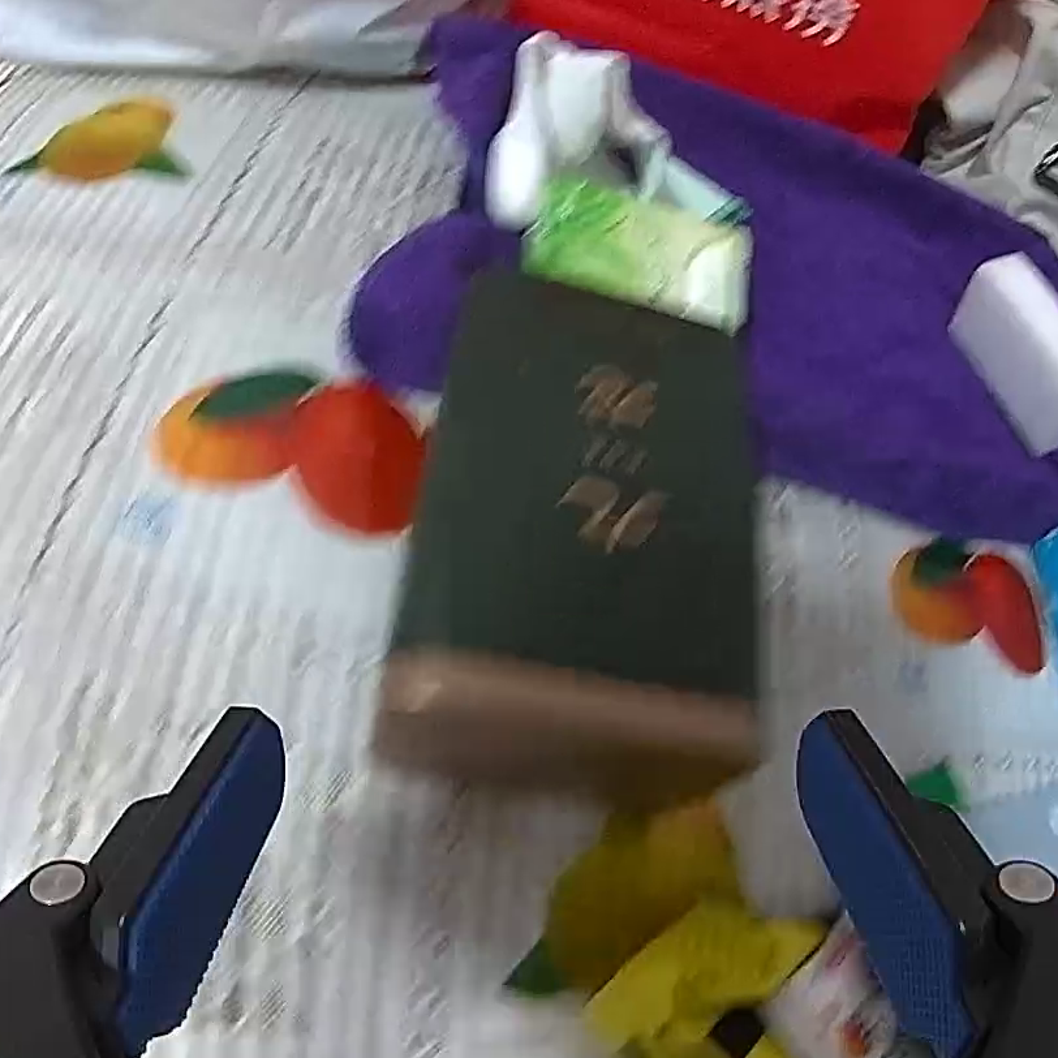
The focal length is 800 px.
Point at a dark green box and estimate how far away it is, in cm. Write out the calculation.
Position in the image: (594, 543)
Edges: (415, 511), (757, 575)
Apparent size = sqrt((757 - 415)^2 + (575 - 511)^2) = 348 px
Actual size ≈ 7.5 cm
Distance from the camera = focal length * actual size / apparent size = 800 * 7.5 / 348 = 17.2 cm
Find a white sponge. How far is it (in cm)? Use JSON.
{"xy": [1031, 355], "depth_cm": 30.1}
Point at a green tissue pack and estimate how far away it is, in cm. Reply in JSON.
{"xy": [640, 257], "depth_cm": 25.8}
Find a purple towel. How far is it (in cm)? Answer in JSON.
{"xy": [855, 335], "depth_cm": 32.6}
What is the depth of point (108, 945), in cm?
6.2
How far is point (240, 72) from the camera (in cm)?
32.1
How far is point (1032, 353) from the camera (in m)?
0.300
